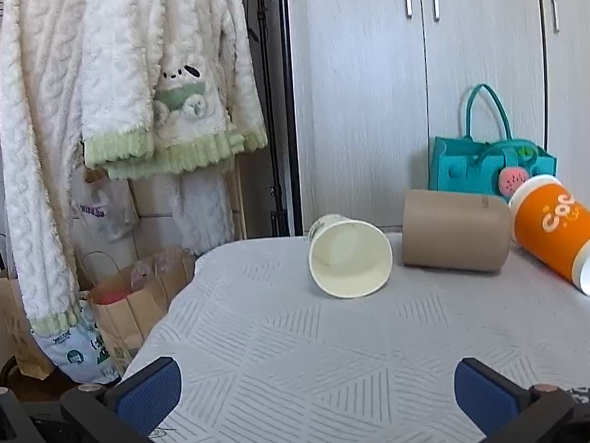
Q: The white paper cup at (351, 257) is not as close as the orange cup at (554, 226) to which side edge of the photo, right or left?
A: Right
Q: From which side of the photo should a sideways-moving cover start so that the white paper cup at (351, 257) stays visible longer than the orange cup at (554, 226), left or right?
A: Right
